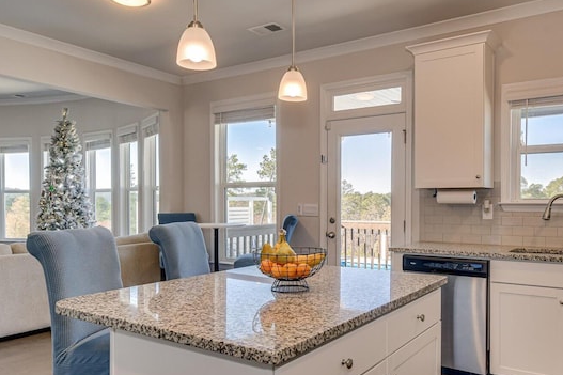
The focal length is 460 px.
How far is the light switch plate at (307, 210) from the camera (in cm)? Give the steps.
Endpoints: (298, 210), (319, 210)
Real size ≈ 21.1 cm
Size in pixels = 319 - 298 = 21 px
Distance from the camera = focal length · real size / size in pixels = 460 · 21.1 / 21 = 462.2 cm
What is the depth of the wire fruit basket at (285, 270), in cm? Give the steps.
Endpoints: (253, 255), (326, 252)
Real size ≈ 27.8 cm
Size in pixels = √((326 - 253)² + (255 - 252)²) = 73 px
Distance from the camera = focal length · real size / size in pixels = 460 · 27.8 / 73 = 175.2 cm
